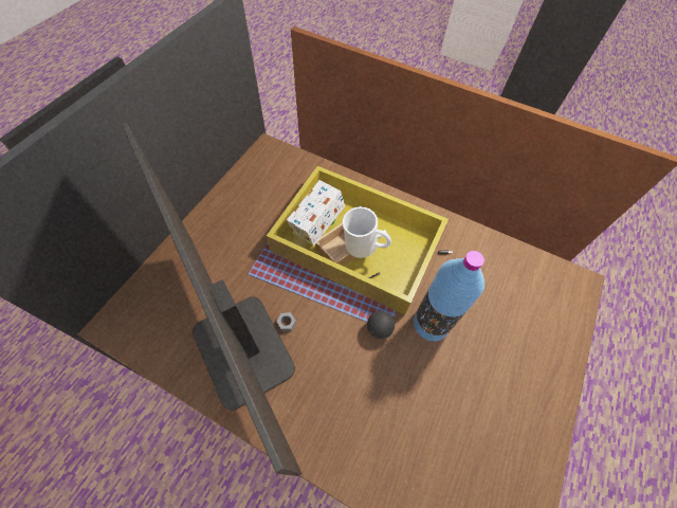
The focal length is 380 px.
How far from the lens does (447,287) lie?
0.70m

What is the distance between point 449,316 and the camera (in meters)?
0.77

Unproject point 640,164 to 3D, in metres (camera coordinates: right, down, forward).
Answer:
(0.756, -0.224, 0.963)

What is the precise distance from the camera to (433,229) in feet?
3.35

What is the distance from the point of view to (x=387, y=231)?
1.04 m

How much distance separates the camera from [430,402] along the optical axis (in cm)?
82.7

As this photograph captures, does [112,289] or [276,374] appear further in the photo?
[112,289]

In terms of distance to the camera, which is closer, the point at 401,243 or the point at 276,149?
the point at 401,243

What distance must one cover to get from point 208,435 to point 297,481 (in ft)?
1.25

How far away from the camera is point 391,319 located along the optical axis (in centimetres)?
86.3

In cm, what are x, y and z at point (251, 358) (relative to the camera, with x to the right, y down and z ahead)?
(-19.4, 23.2, 85.5)

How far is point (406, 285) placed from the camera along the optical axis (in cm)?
96.2

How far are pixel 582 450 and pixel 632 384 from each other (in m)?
0.39

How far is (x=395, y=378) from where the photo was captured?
0.85 metres

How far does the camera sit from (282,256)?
0.99 meters

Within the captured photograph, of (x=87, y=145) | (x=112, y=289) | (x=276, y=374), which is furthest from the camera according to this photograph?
(x=112, y=289)

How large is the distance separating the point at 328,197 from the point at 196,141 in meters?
0.36

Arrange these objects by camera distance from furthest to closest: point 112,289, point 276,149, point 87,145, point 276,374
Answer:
1. point 276,149
2. point 112,289
3. point 276,374
4. point 87,145

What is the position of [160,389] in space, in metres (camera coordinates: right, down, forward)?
(-0.726, 0.554, 1.566)

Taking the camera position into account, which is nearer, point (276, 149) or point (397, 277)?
point (397, 277)

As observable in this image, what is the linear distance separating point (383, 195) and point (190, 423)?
1.18m

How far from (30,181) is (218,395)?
20.60 inches

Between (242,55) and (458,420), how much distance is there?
3.300ft
